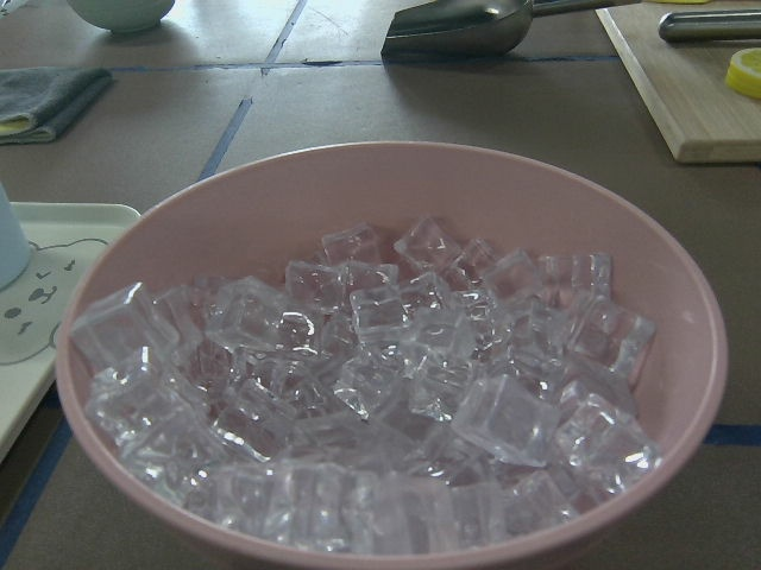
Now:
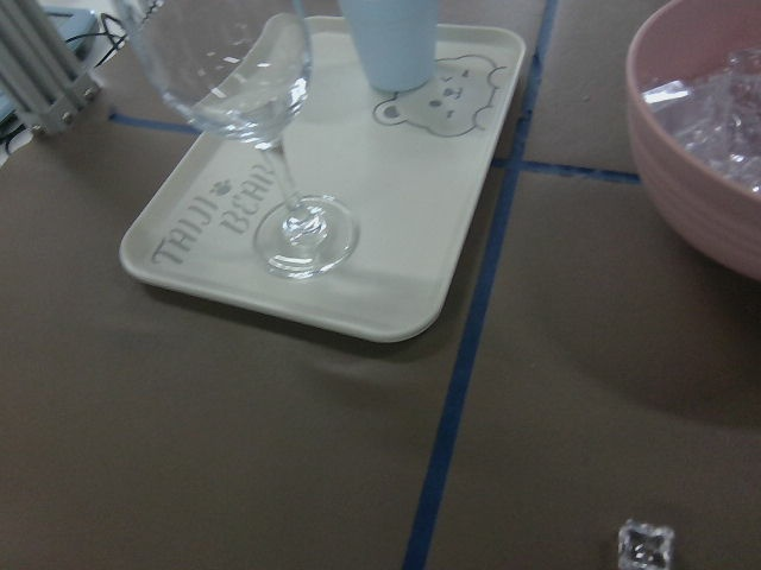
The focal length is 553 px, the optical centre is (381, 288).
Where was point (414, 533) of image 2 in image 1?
out of view
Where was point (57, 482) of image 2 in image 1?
out of view
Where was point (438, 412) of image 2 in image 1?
out of view
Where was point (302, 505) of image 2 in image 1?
out of view
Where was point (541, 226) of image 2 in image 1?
[80, 508]
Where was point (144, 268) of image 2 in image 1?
out of view
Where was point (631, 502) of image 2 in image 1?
out of view
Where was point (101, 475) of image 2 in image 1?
out of view
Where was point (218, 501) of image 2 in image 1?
out of view
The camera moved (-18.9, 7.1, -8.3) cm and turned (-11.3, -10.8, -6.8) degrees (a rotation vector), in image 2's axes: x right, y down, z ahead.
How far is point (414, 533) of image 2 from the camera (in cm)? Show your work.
In image 1: out of view, so can't triangulate
Depth ~ 25.8 cm
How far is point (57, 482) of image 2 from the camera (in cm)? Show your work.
In image 1: out of view, so can't triangulate
Depth ~ 29.7 cm
